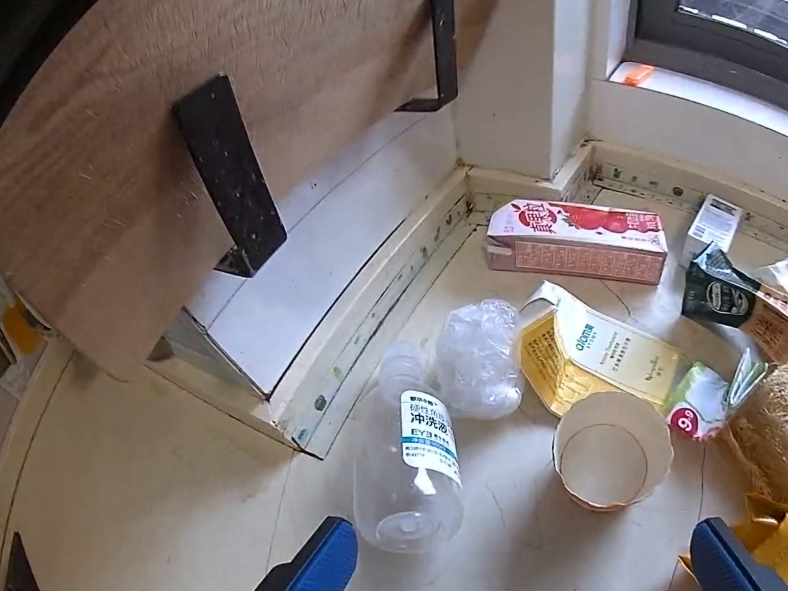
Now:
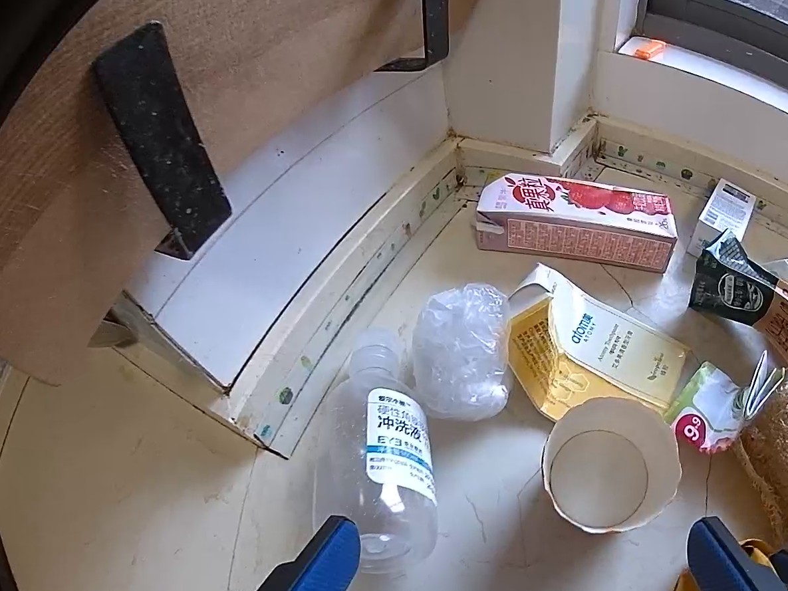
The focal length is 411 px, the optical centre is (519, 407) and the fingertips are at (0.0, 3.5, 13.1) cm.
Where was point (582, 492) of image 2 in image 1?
[589, 477]
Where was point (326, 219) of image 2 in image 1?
[353, 244]
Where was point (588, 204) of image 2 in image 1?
[586, 225]
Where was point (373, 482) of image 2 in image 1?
[409, 466]
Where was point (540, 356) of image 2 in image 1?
[549, 361]
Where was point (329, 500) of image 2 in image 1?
[366, 490]
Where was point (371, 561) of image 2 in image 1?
[405, 540]
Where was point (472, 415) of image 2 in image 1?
[490, 414]
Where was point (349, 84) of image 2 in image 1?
[373, 123]
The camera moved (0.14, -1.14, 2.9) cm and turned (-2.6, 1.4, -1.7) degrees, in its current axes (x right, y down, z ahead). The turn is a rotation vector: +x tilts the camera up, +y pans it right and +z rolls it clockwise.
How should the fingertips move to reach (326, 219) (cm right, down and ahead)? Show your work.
In image 1: (353, 244)
Lens distortion: too large to triangulate
Depth by eye ~ 20.6 cm
Right of the camera ~ -11.4 cm
Down from the camera ~ -11.2 cm
From the fingertips = (right, down, depth) - fingertips = (-11.4, -11.2, 20.6) - (0.0, 3.5, 13.1) = (-11.4, -14.7, 7.5) cm
Is that point where the fingertips would close? no
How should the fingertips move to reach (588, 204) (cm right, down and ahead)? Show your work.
In image 1: (586, 225)
Lens distortion: too large to triangulate
Depth by eye ~ 24.9 cm
Right of the camera ~ 4.6 cm
Down from the camera ~ -13.7 cm
From the fingertips = (right, down, depth) - fingertips = (4.6, -13.7, 24.9) - (0.0, 3.5, 13.1) = (4.6, -17.2, 11.8) cm
Is that point where the fingertips would close? no
